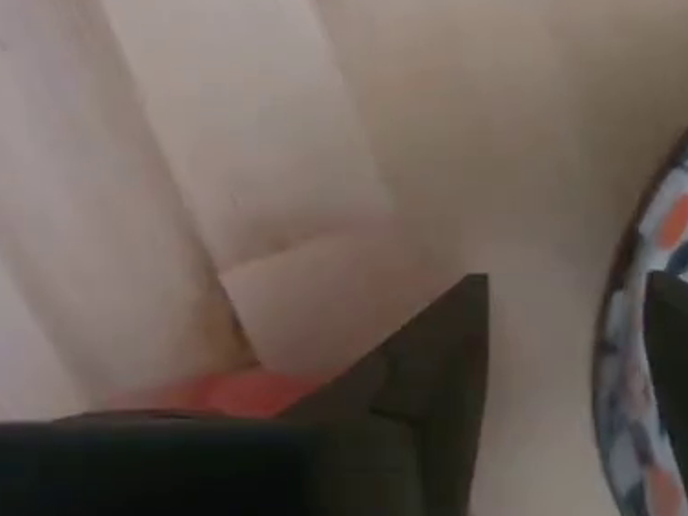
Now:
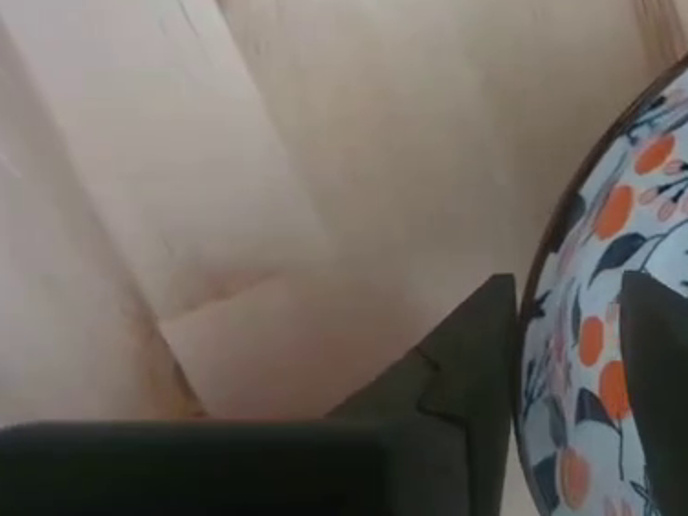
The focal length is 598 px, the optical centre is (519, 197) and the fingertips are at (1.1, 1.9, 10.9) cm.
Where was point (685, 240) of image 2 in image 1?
out of view
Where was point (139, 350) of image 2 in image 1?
[199, 297]
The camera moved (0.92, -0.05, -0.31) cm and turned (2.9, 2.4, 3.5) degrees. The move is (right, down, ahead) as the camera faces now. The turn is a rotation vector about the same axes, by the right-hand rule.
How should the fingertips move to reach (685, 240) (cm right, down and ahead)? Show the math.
Match in image 1: out of view, so can't triangulate
Depth ≈ 12.8 cm
Right of the camera = (x - centre x) · depth / focal length = (685 - 519) · 12.8 / 598 = 3.6 cm
Down from the camera = (y - centre y) · depth / focal length = (240 - 197) · 12.8 / 598 = 0.9 cm
Offset = (right, down, depth) - fingertips = (3.6, 0.9, 12.8) - (1.1, 1.9, 10.9) = (2.5, -1.0, 1.9) cm
Would the fingertips close on that exact spot? no
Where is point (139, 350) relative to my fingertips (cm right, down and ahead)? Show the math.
Match in image 1: (199, 297)
Lens distortion: small
Without the rotation = (199, 297) rotated by (-2.9, -2.4, -3.5) degrees = (170, 352)
Shift in x = 170 - 139 = 31 px
Pixels from centre = 170 - 519 = -349 px
Depth = (focal length · move right - pixels from centre · move ahead) / shift = (598 · 0.92 - (-349) · (-0.31)) / 31 = (550.16 - 108.19) / 31 = 441.97 / 31 = 14.3 cm
Right of the camera = (x - centre x) · depth / focal length = (139 - 519) · 14.3 / 598 = -9.1 cm
Down from the camera = (y - centre y) · depth / focal length = (350 - 197) · 14.3 / 598 = 3.7 cm
Offset = (right, down, depth) - fingertips = (-9.1, 3.7, 14.3) - (1.1, 1.9, 10.9) = (-10.2, 1.8, 3.4) cm
Would the fingertips close on that exact spot? no
